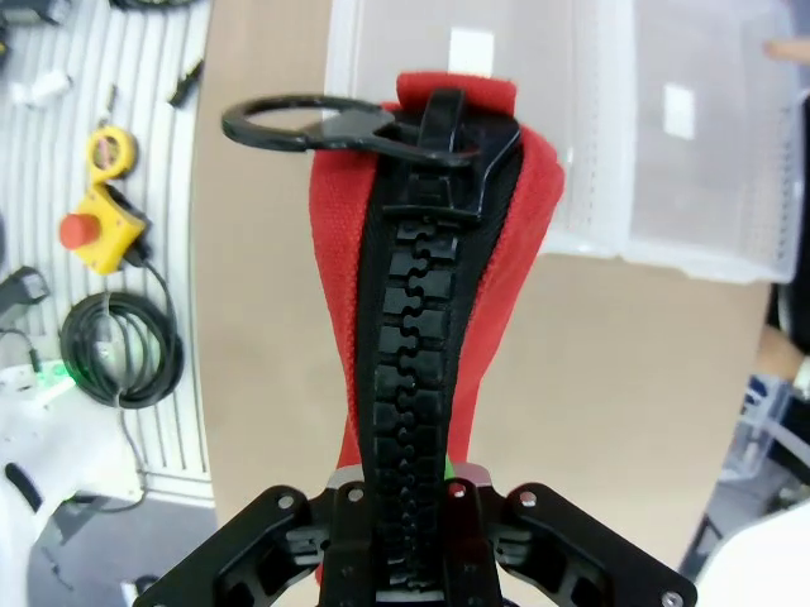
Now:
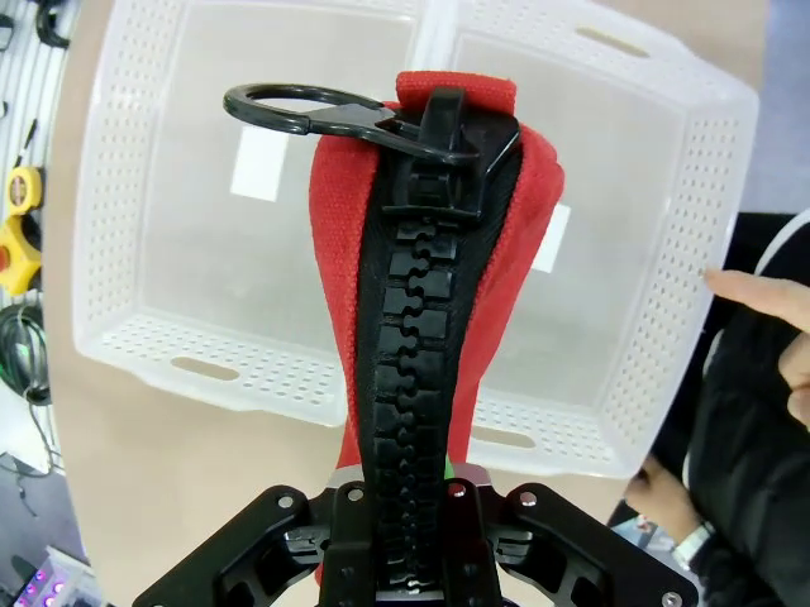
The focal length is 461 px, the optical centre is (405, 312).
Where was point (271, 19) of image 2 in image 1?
out of view
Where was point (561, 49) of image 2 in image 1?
out of view
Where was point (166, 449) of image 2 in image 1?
hidden
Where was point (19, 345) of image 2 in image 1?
[101, 344]
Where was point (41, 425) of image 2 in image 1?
[134, 438]
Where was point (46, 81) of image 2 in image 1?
[124, 44]
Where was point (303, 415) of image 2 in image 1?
[584, 249]
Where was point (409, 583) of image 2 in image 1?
moved
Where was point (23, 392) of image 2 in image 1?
[114, 397]
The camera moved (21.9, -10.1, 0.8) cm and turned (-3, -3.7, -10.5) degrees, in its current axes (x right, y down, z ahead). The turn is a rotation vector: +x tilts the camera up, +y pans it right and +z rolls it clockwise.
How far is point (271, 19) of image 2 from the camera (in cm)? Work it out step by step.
Match in image 1: out of view, so can't triangulate
Estimated depth: about 27.8 cm
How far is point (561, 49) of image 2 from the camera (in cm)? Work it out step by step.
Match in image 1: out of view, so can't triangulate
Estimated depth: about 27.1 cm
